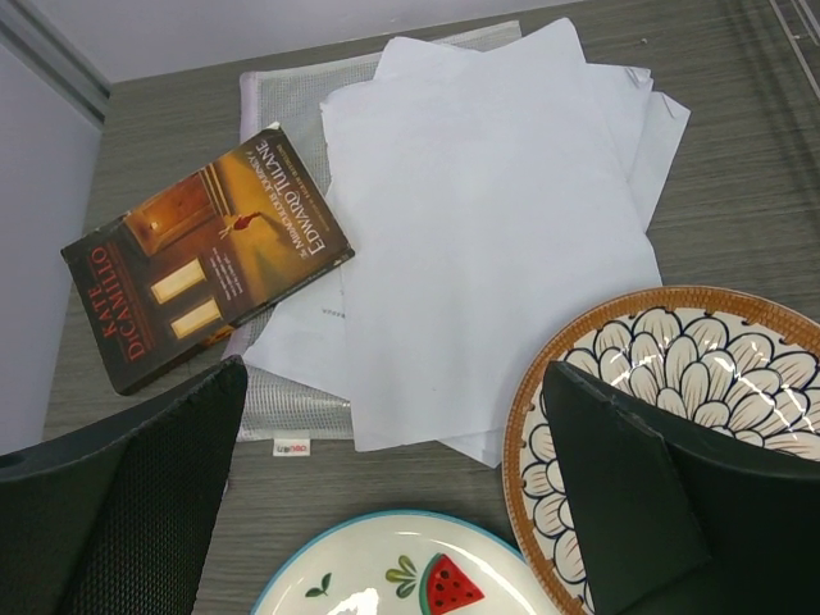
<question>Would turning the camera to the right make the book drift toward the edge of the frame?</question>
<answer>yes</answer>
<question>If this photo were rotated a quarter turn anticlockwise, which part would the book end up in, top or bottom?</question>
<answer>bottom</answer>
